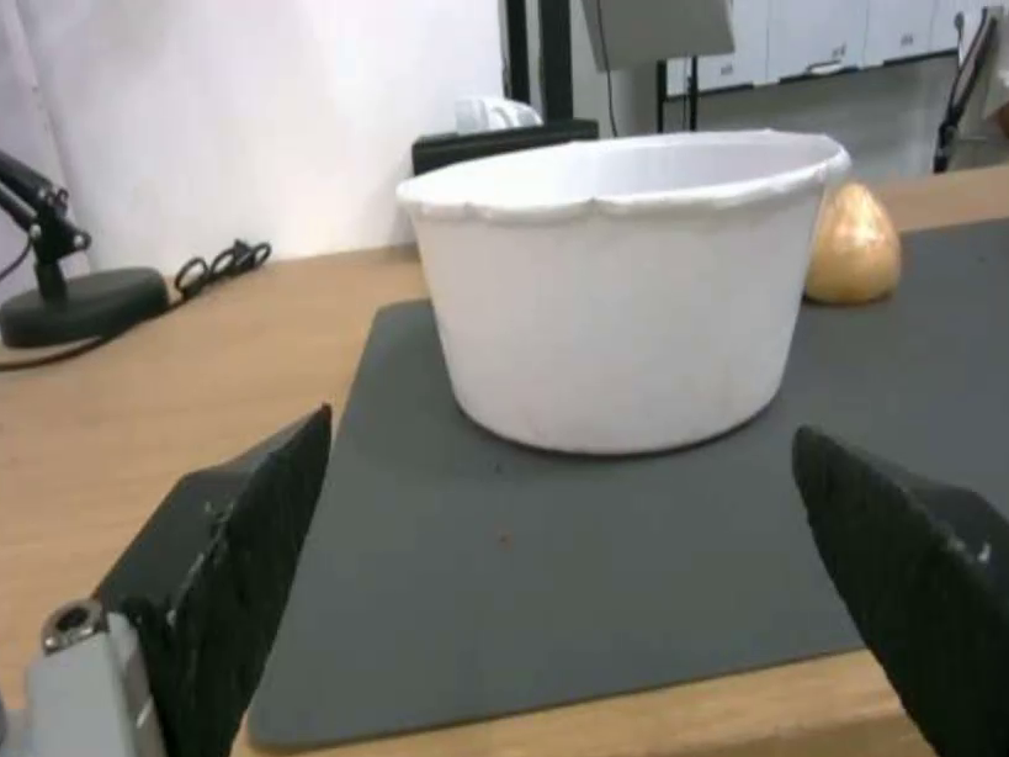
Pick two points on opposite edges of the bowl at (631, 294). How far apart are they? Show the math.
Actual size ≈ 18.4 cm
Endpoints: (434, 312), (804, 280)
Size in pixels = √((804 − 434)² + (312 − 280)²) = 371 px
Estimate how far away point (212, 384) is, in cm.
44.5
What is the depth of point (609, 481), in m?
0.285
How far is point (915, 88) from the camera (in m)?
2.912
